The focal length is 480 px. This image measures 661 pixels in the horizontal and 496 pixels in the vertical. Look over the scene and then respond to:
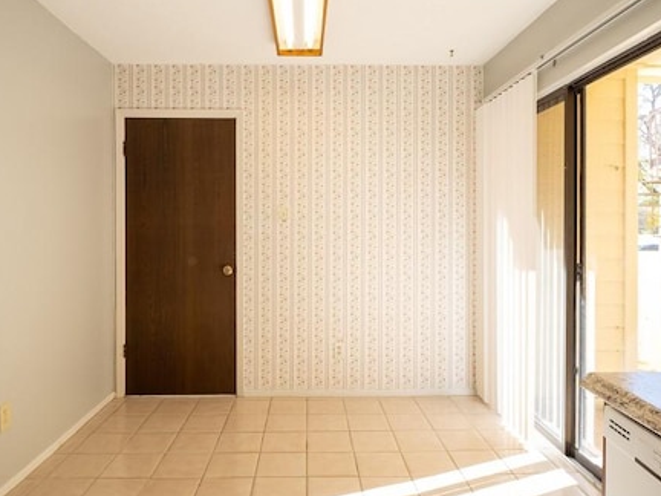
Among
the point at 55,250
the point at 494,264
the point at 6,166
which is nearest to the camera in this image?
the point at 6,166

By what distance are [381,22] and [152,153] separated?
1.90 m

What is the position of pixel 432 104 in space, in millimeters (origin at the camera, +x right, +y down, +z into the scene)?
(755, -1066, 3564)

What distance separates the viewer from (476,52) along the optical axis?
130 inches

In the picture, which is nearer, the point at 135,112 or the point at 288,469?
the point at 288,469

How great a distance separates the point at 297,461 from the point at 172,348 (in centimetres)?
145

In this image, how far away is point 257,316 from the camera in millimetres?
3604

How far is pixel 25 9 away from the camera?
2.39 meters

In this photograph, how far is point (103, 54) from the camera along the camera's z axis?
3326 millimetres

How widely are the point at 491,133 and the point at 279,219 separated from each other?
160 cm

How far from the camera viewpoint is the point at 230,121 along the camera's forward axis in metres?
3.54

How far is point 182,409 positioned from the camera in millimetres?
3389

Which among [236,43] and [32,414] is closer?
[32,414]

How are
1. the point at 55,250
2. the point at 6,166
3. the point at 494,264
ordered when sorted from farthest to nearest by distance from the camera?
the point at 494,264
the point at 55,250
the point at 6,166

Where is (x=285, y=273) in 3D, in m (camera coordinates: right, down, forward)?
(-0.34, 0.18, 3.59)

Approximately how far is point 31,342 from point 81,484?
754 mm

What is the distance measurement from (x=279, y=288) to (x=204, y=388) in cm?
93

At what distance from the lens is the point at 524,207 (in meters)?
2.77

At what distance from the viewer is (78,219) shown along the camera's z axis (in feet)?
9.83

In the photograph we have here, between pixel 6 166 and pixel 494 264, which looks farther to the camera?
pixel 494 264

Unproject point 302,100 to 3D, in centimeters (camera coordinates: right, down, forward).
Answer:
(-21, -110, 354)

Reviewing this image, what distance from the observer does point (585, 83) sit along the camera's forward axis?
2445mm

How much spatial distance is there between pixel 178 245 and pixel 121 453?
144cm
